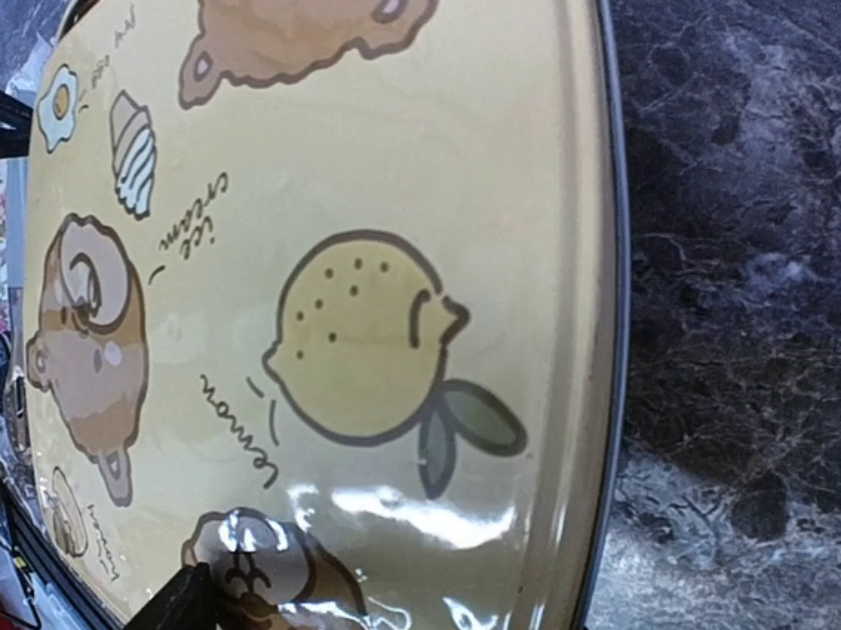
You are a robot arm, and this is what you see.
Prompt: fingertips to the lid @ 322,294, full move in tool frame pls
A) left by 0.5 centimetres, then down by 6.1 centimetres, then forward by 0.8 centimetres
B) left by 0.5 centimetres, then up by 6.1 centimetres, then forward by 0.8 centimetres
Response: B

